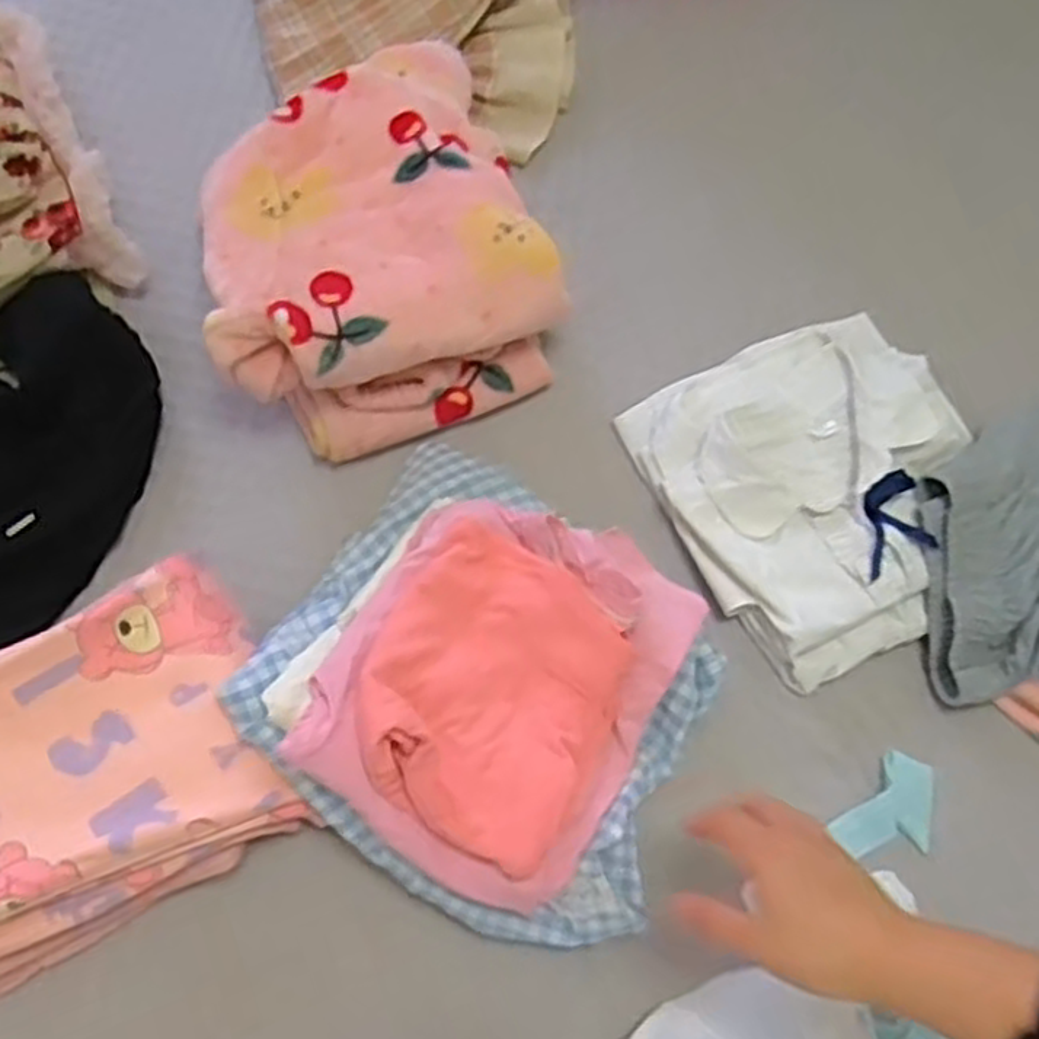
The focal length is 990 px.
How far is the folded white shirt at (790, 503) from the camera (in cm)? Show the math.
Edge pixels: (745, 348), (917, 640)
True size ≈ 26.4 cm
Size in pixels = √((917 − 745)² + (640 − 348)²) = 339 px
Distance from the camera = focal length × true size / size in pixels = 990 × 26.4 / 339 = 77.1 cm
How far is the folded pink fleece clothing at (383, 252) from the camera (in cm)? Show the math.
Edge pixels: (294, 94), (457, 425)
True size ≈ 29.6 cm
Size in pixels = √((457 − 294)² + (425 − 94)²) = 369 px
Distance from the camera = focal length × true size / size in pixels = 990 × 29.6 / 369 = 79.4 cm
